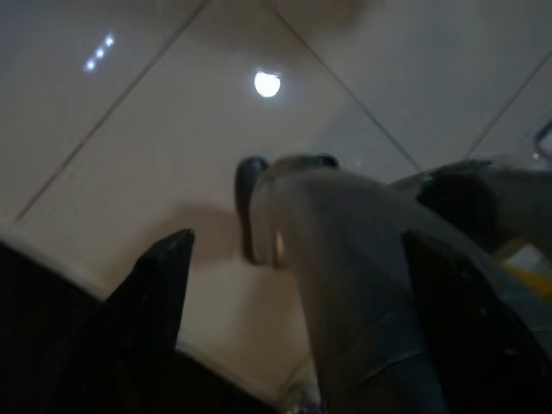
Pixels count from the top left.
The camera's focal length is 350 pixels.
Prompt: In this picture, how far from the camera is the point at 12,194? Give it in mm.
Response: 508 millimetres.

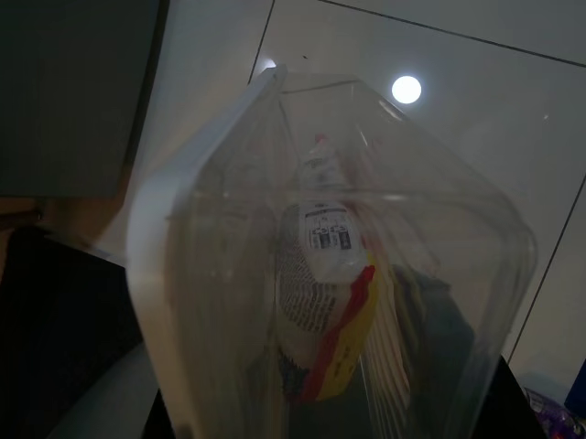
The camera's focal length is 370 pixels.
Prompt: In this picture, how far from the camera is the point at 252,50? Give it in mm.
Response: 650 millimetres.

